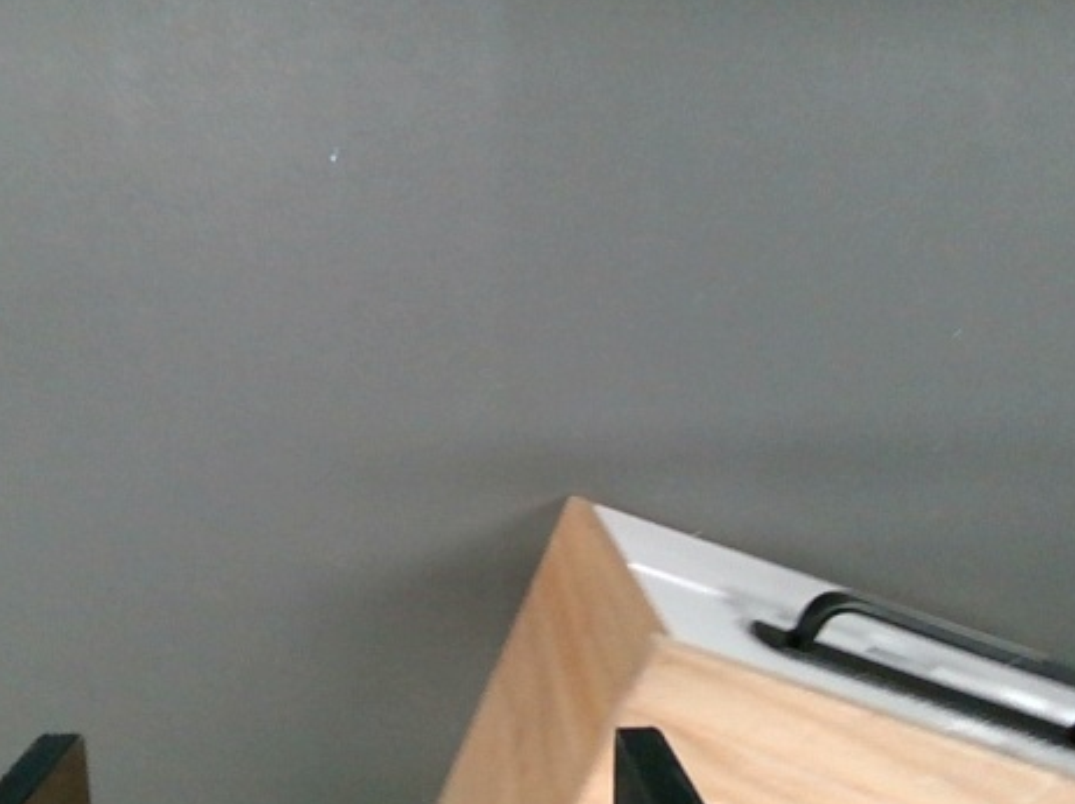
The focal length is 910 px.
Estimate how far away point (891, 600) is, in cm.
59.7
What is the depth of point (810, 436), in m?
0.569
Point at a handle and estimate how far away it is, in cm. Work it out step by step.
Location: (794, 642)
Edges: (939, 703), (963, 630)
Size in pixels = sqrt((963 - 939)^2 + (703 - 630)^2) = 77 px
Actual size ≈ 3.7 cm
Depth = focal length * actual size / size in pixels = 910 * 3.7 / 77 = 43.7 cm
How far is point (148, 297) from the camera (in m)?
0.546
